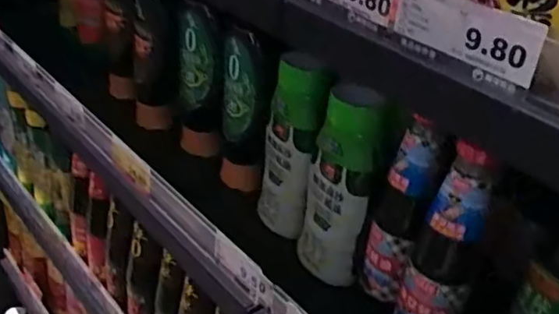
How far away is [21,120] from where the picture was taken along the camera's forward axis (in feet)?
3.632

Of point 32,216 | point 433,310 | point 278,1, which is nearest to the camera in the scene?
point 278,1

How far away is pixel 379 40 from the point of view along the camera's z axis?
1.194 feet

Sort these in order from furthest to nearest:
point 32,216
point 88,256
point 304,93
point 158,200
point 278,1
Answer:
point 32,216
point 88,256
point 158,200
point 304,93
point 278,1

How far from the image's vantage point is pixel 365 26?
1.253 ft

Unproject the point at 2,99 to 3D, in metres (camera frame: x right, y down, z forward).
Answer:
(-0.507, -0.106, 1.123)

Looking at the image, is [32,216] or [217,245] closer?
[217,245]

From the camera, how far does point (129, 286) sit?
88.7cm

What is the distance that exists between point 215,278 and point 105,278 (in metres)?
0.397

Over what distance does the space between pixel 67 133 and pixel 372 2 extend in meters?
0.607

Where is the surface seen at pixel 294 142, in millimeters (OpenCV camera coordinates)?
(16, -14, 623)

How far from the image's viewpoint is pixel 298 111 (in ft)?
1.951

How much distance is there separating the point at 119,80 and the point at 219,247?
39.1 cm

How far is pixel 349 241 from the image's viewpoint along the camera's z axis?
0.595 metres

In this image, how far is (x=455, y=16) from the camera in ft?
1.049

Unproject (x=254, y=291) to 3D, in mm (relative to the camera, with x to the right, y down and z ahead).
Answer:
(-24, 129, 584)

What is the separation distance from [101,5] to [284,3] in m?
0.554

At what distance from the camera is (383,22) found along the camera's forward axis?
369mm

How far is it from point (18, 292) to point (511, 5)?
143.4 cm

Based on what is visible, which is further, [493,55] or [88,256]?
[88,256]

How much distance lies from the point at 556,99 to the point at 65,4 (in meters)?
0.894

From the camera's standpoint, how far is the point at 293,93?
59.2 cm

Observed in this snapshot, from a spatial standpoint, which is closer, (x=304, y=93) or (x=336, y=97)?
(x=336, y=97)
